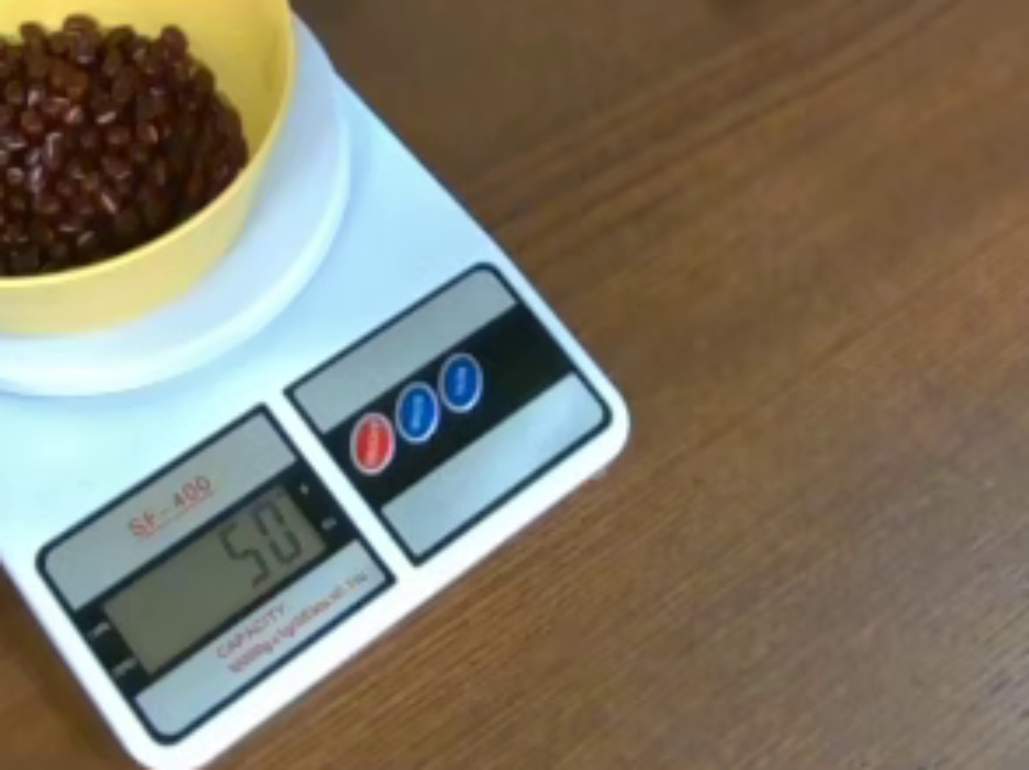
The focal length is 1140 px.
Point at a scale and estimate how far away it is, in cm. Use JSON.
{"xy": [236, 467], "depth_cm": 28.2}
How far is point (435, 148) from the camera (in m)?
0.350
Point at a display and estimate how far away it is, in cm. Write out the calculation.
Pixel: (236, 561)
Opposite edges: (126, 638), (304, 514)
Span in the image = √((304 − 126)² + (638 − 514)²) = 217 px
Real span ≈ 5.2 cm
Depth = focal length × real span ÷ span in the image = 1140 × 5.2 ÷ 217 = 27.3 cm
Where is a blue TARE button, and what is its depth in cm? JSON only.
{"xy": [463, 369], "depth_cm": 29.8}
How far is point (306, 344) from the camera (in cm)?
29.5
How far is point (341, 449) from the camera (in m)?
0.287
